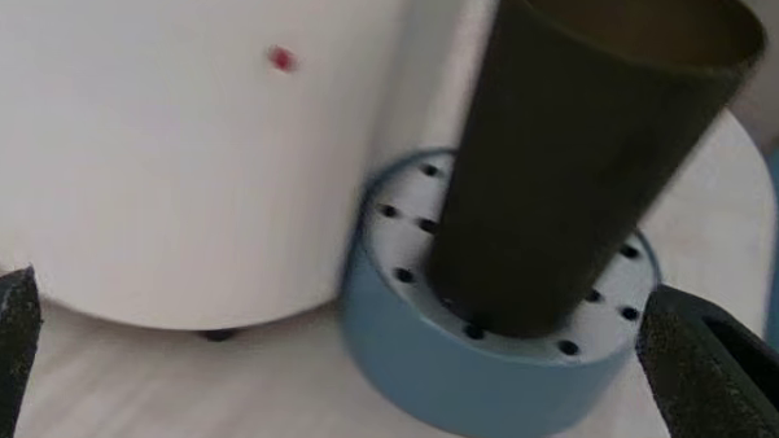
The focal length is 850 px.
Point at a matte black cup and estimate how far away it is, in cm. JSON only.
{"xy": [594, 162], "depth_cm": 24.1}
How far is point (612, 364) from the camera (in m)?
0.31
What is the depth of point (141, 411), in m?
0.33
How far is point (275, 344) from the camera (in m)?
0.35
